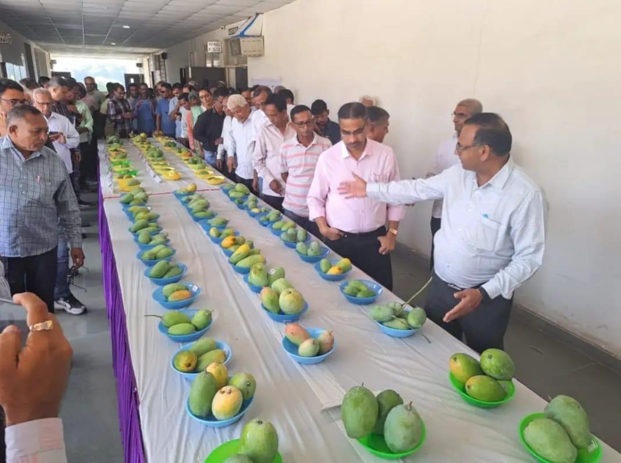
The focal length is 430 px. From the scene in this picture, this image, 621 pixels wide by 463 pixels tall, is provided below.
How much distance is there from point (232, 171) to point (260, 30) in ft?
14.0

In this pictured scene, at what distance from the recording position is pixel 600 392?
8.23 ft

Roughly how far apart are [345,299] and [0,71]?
9.09m

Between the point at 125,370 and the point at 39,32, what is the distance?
13.5 m

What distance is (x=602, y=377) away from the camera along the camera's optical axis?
266cm

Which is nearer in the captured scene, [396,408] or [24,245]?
[396,408]

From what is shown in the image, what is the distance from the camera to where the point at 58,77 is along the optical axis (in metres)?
4.86

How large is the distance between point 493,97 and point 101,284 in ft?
11.7

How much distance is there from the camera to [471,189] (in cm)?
180

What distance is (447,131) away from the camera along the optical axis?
12.7 ft

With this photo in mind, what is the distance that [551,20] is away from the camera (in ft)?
9.27

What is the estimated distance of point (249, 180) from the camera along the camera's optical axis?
4.48m

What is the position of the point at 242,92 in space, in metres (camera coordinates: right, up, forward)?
(-1.07, 2.19, 6.82)

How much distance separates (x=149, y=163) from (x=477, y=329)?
12.2ft

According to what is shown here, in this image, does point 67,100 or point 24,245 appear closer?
point 24,245

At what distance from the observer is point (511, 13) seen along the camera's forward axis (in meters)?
3.10

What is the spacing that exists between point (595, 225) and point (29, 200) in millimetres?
3258

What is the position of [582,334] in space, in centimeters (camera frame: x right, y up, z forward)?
(184, -70, 292)

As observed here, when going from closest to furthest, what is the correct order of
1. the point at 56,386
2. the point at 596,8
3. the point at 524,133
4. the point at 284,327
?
the point at 56,386 → the point at 284,327 → the point at 596,8 → the point at 524,133

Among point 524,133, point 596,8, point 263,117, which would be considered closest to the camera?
point 596,8

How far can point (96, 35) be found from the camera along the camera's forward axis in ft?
41.1

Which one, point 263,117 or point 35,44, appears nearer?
point 263,117

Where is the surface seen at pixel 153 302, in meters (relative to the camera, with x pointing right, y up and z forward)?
(-0.63, -0.28, 1.73)
